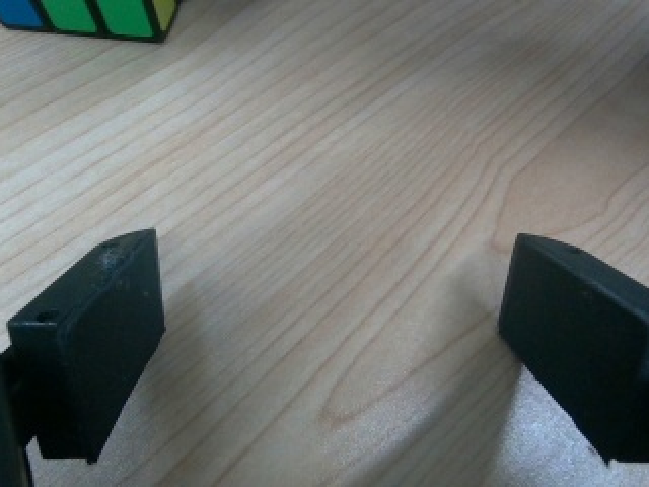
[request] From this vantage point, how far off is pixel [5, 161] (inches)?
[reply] Roughly 5 inches.
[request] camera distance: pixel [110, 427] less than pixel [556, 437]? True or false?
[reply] True.
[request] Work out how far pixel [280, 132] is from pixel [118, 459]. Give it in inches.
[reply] Roughly 4 inches.
